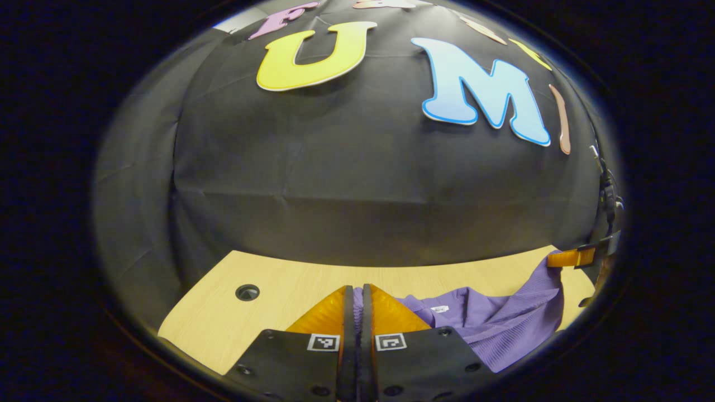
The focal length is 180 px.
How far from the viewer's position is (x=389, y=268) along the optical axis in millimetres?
398

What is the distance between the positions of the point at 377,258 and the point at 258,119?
50.0cm

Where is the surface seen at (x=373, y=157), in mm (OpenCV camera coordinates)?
(33, -107, 341)

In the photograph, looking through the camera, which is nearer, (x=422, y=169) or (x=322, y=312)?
(x=322, y=312)

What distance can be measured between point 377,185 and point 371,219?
3.37 inches

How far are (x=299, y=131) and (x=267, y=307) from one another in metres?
0.421

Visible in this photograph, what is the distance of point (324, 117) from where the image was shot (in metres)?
0.336

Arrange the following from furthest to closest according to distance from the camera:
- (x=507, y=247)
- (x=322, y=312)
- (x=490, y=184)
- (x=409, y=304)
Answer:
1. (x=507, y=247)
2. (x=490, y=184)
3. (x=409, y=304)
4. (x=322, y=312)

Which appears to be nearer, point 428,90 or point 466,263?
point 428,90

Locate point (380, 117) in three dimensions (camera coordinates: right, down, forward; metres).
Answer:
(0.046, -0.202, 0.321)

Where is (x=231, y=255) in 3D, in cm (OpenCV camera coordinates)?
(-35.3, 16.2, 39.2)

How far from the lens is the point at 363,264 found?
42.5 cm

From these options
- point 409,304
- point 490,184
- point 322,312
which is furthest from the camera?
point 490,184

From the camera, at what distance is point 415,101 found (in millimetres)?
299

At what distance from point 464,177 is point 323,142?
30.9cm

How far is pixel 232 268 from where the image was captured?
344 mm

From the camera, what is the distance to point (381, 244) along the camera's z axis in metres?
0.399

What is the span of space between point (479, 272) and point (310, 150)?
0.531 meters

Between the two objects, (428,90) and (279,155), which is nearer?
(428,90)

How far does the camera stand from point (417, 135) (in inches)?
12.55

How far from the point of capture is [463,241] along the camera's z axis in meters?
0.379

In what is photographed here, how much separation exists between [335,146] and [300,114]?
0.412ft

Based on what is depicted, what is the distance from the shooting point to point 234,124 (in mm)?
363
